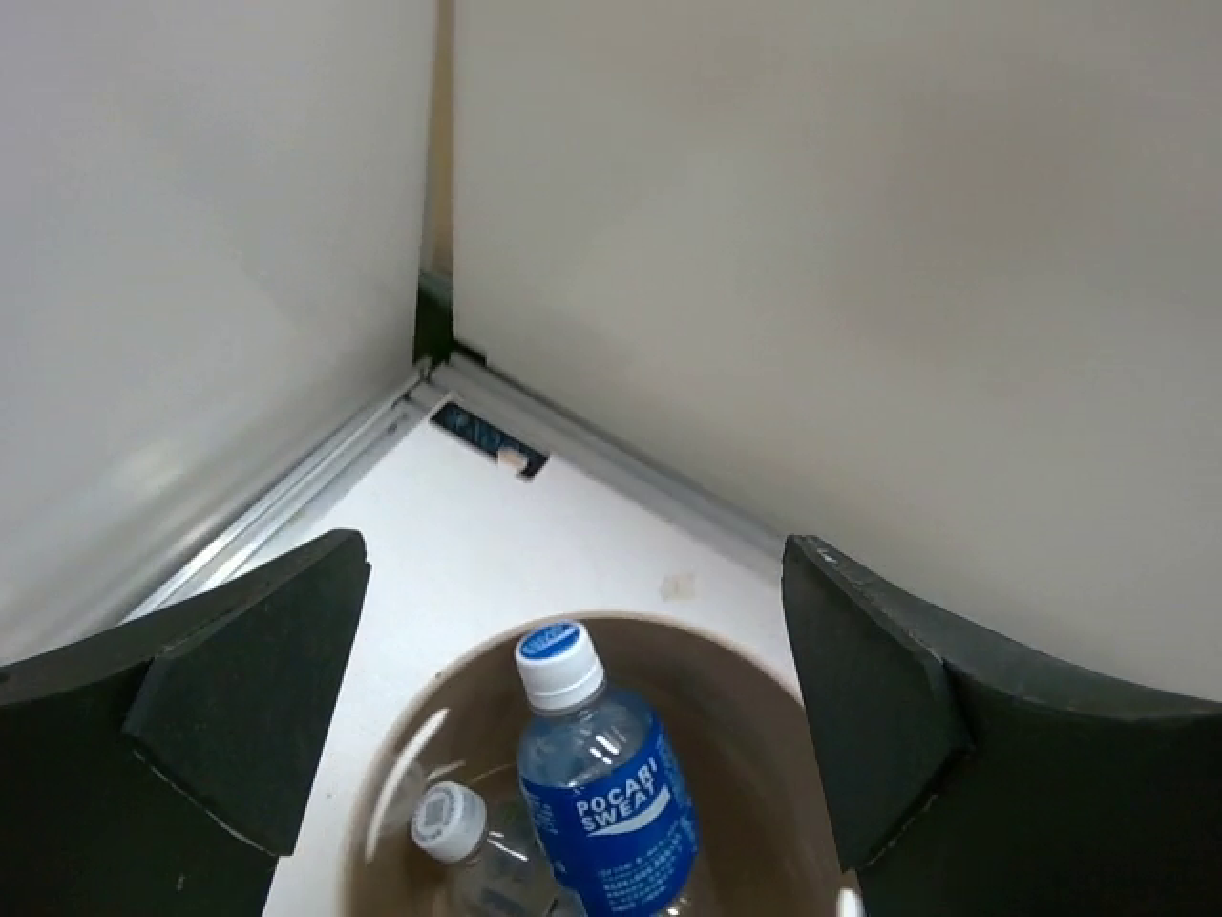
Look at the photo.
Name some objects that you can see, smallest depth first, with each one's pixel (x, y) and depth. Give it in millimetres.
blue Pocari Sweat bottle: [613, 814], 277 mm
brown round bin: [741, 740], 327 mm
clear plastic bottle: [497, 866], 331 mm

